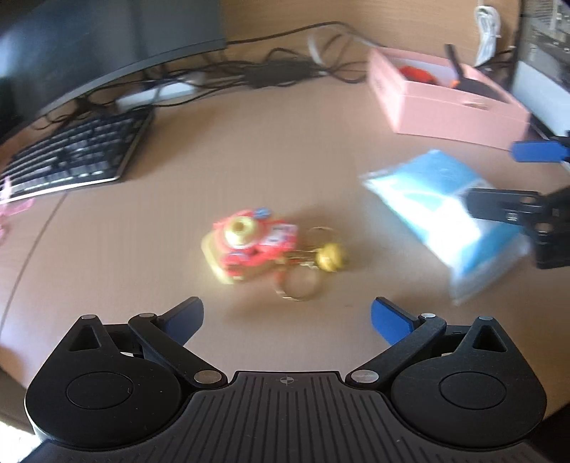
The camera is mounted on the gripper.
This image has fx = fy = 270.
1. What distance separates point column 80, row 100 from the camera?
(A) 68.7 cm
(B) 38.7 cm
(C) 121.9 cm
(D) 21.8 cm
(B)
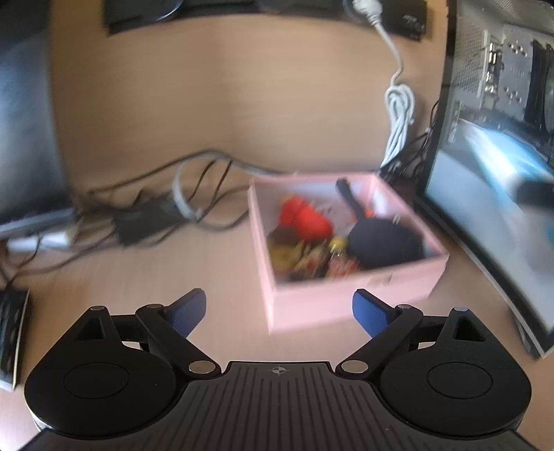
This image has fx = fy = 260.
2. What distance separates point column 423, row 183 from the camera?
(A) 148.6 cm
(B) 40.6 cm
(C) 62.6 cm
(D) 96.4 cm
(B)
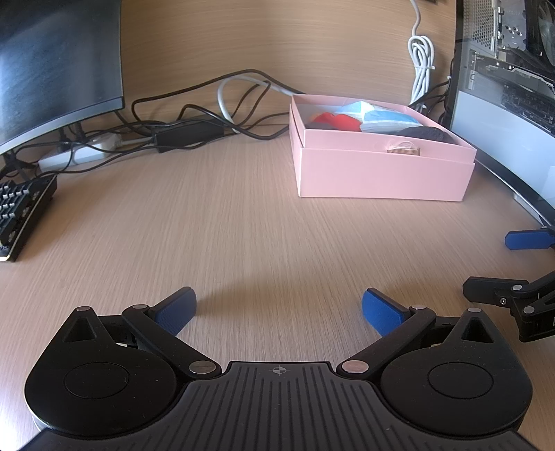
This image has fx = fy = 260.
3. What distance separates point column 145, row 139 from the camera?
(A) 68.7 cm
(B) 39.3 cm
(B)
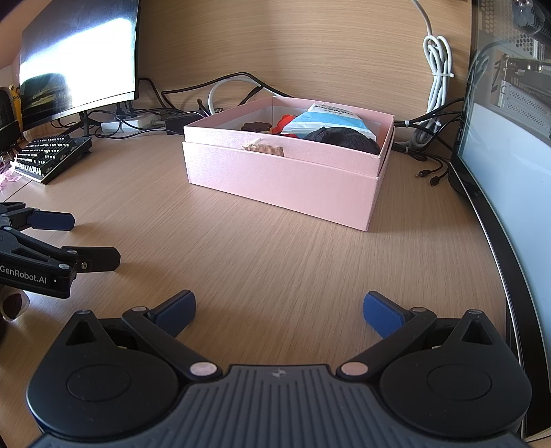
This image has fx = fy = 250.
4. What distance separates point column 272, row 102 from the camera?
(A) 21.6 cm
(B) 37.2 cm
(B)
